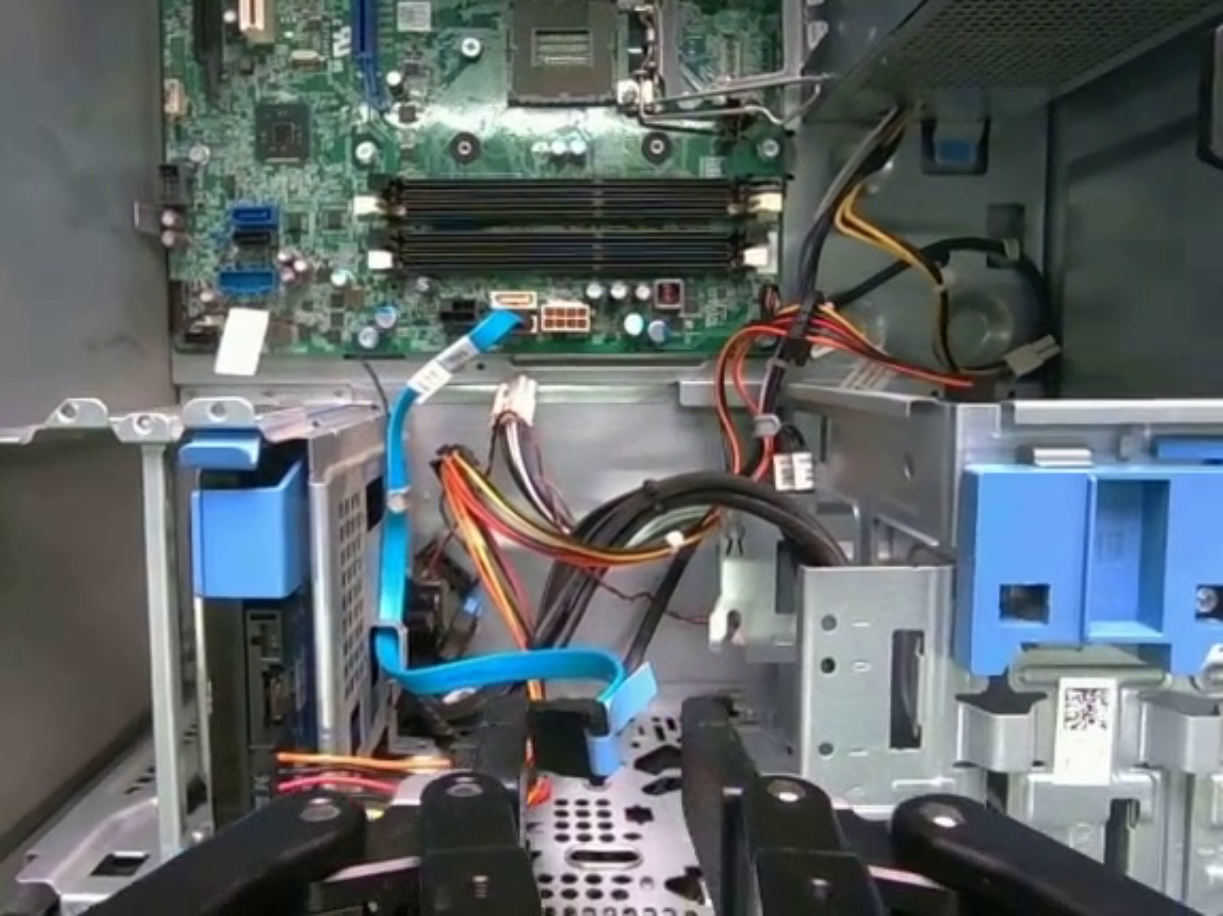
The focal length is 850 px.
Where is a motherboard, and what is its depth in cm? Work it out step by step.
Position in the image: (448, 107)
Opposite edges: (165, 124), (783, 124)
Apparent size = 783 - 165 = 618 px
Actual size ~ 24.4 cm
Distance from the camera = focal length * actual size / apparent size = 850 * 24.4 / 618 = 33.6 cm
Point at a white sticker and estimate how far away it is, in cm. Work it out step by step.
Position in the image: (1087, 701)
Opposite edges: (1081, 781), (1088, 677)
Apparent size = sqrt((1088 - 1081)**2 + (781 - 677)**2) = 104 px
Actual size ~ 2.5 cm
Distance from the camera = focal length * actual size / apparent size = 850 * 2.5 / 104 = 20.4 cm
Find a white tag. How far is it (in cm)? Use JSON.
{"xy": [246, 324], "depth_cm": 28.4}
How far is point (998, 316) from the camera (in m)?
0.337
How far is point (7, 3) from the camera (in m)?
0.245
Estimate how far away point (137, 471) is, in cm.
32.3
